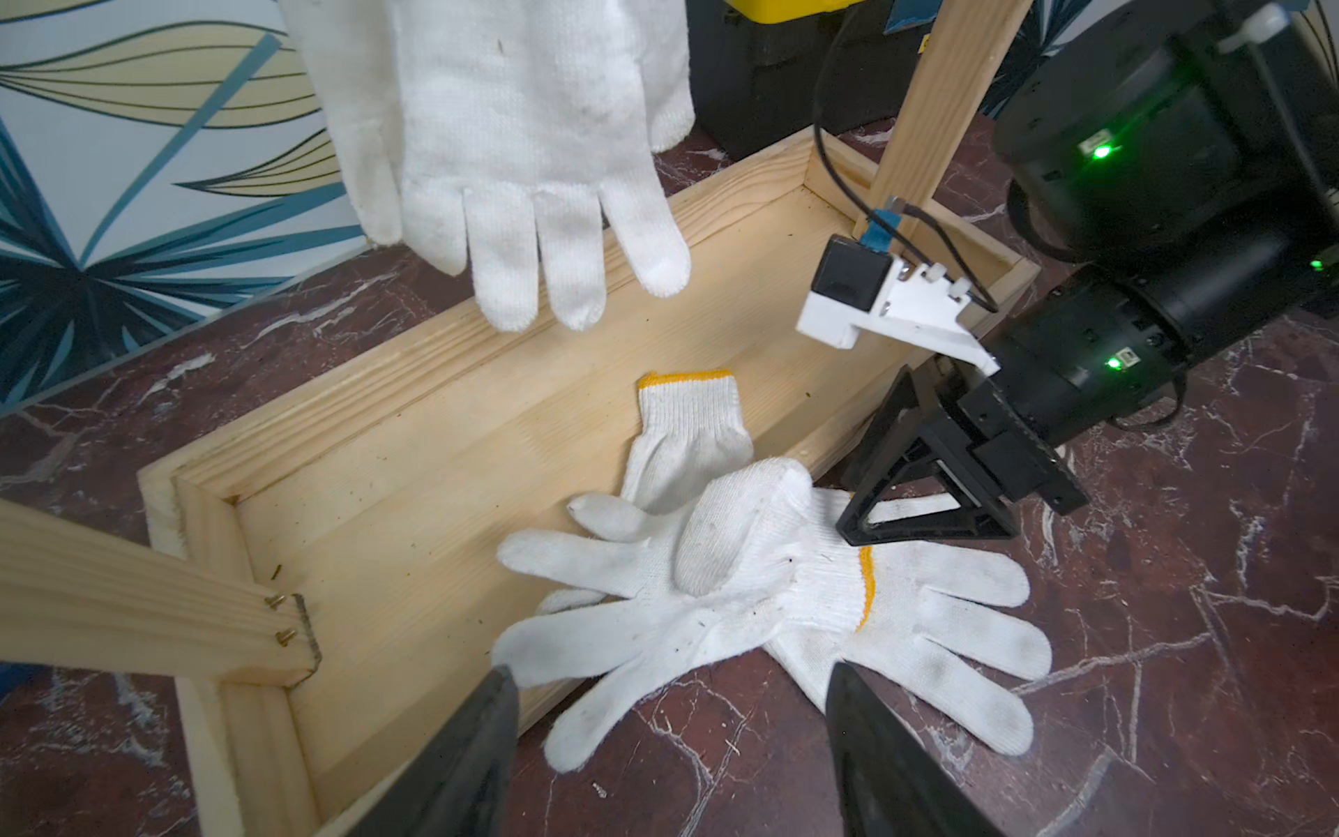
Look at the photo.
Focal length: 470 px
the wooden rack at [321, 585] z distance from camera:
11.2 in
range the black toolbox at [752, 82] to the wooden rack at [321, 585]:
19.5 in
